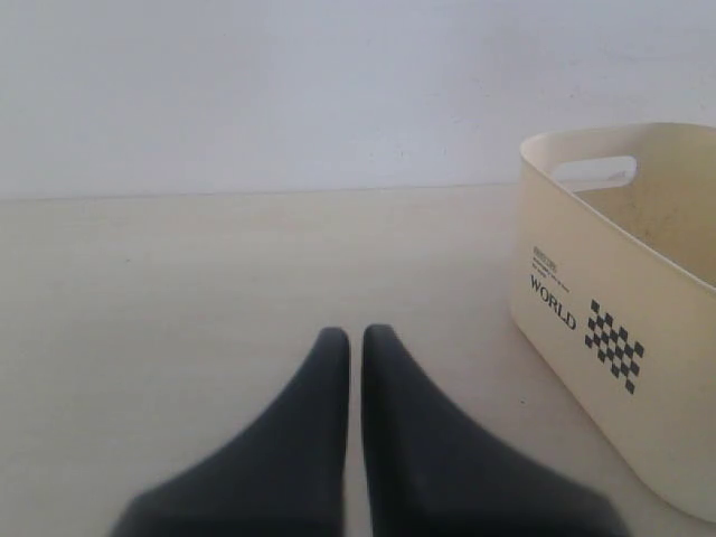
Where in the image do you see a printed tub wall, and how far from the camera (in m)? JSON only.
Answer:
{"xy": [604, 337], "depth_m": 0.324}

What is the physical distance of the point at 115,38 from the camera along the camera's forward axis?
0.594m

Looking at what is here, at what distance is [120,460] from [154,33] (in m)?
0.441

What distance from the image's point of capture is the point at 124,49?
60.0 centimetres

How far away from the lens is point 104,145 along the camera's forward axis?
663mm

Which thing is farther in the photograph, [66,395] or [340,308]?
[340,308]

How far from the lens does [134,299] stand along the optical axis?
500mm

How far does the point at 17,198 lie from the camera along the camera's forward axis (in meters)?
0.694

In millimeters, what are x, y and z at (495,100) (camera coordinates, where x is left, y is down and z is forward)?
(-164, -169, 651)

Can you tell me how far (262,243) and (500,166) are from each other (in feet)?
1.048

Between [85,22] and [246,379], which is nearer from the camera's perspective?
[246,379]

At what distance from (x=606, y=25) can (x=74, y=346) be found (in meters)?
0.615

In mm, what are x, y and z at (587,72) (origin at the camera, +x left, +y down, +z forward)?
(-266, -196, 636)

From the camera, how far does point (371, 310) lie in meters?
0.472

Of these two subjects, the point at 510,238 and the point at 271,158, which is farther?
the point at 271,158

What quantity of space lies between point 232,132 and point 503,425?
0.461 meters

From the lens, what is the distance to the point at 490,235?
59.2 centimetres

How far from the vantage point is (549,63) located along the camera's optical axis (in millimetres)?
630
